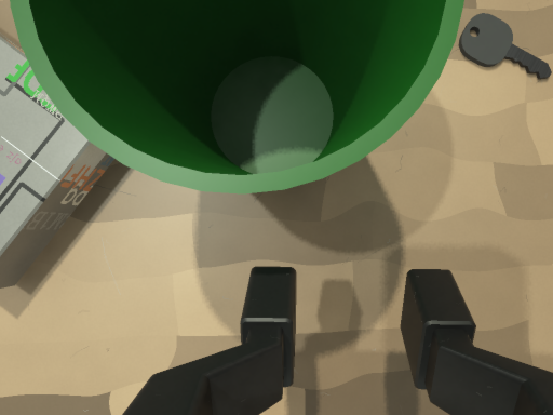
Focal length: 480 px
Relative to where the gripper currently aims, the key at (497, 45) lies 63mm to the right and 44mm up.
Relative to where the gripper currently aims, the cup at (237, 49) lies 36mm to the left and 45mm up.
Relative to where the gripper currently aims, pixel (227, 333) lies 41mm to the left and 52mm down.
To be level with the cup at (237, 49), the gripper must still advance 84mm.
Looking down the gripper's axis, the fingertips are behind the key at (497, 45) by 102mm.
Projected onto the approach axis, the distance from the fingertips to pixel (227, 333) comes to 48mm.
